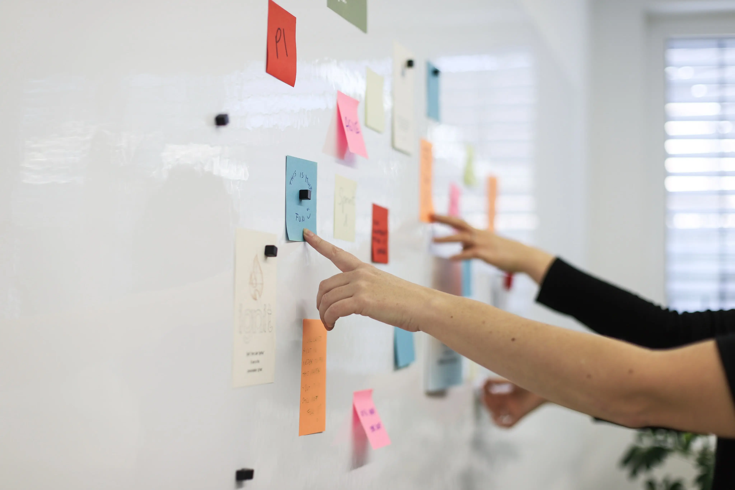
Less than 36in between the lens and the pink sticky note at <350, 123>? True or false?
false
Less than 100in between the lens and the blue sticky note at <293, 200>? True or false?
true
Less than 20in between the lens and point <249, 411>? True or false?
false
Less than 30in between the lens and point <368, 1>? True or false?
false
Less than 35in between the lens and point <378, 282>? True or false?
false
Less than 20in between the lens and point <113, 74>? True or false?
false
